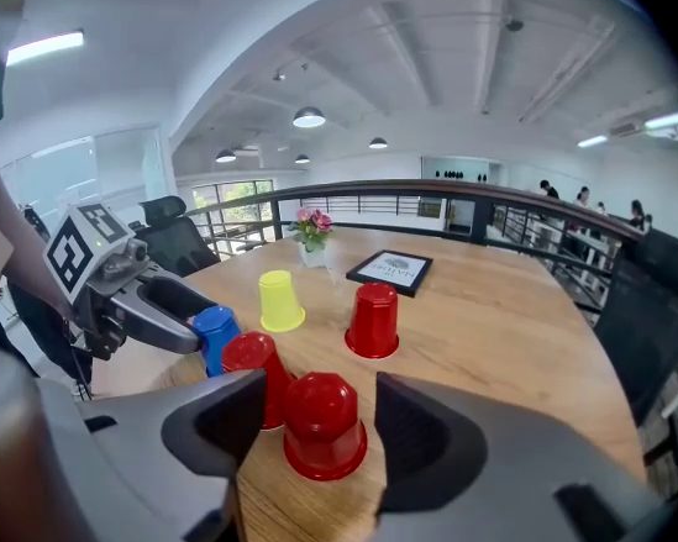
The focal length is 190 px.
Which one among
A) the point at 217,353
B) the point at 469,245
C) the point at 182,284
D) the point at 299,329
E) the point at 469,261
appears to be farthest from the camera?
the point at 469,245

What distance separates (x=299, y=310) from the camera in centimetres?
28.7

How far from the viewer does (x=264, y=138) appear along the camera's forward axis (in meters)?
4.650

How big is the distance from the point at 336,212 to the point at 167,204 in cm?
609.7

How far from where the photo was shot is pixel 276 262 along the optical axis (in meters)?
0.526

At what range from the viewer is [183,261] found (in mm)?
944

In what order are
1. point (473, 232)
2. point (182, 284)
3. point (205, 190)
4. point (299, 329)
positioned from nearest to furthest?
point (182, 284) → point (299, 329) → point (473, 232) → point (205, 190)

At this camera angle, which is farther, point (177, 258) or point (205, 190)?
point (205, 190)

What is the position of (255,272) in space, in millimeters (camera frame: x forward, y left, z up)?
(470, 224, -1)

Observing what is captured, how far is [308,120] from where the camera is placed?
96.13 inches

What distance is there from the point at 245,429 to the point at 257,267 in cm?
48.6

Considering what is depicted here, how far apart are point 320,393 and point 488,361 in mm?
236

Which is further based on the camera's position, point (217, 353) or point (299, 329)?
point (299, 329)

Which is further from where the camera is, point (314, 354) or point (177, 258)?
point (177, 258)

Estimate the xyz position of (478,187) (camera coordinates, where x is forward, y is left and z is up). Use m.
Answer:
(0.651, -0.575, 0.349)

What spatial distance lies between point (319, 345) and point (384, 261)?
0.309 meters

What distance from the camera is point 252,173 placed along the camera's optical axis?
5.057m

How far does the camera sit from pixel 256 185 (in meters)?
5.529

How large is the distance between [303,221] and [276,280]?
20.8 centimetres

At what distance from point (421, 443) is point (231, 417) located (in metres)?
0.072

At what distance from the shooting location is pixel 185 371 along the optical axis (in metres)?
0.181

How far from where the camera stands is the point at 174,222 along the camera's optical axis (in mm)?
982

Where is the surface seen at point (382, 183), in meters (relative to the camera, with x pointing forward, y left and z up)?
(0.860, -0.211, 0.423)
